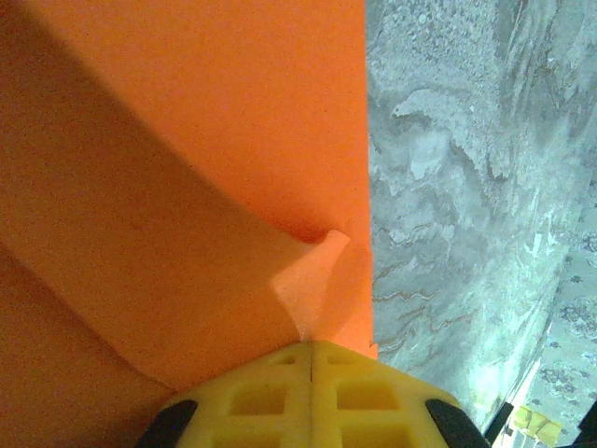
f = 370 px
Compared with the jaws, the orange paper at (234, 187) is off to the left.
